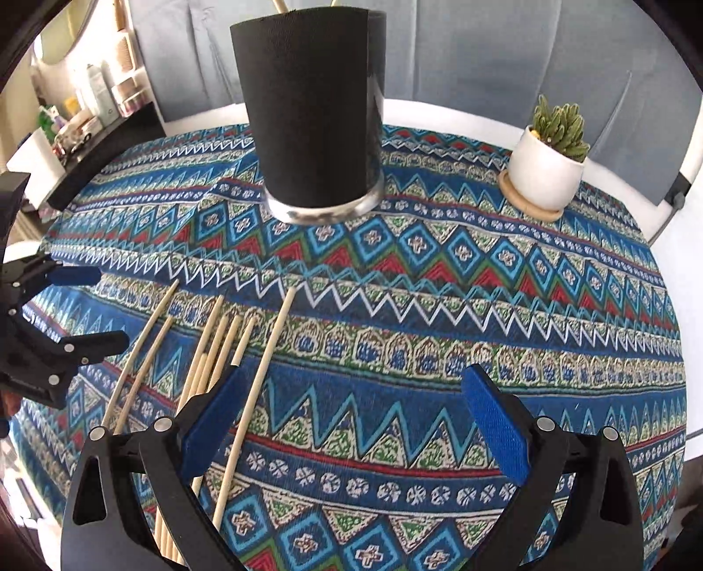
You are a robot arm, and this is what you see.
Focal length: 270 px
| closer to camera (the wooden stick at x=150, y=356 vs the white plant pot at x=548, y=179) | wooden stick |
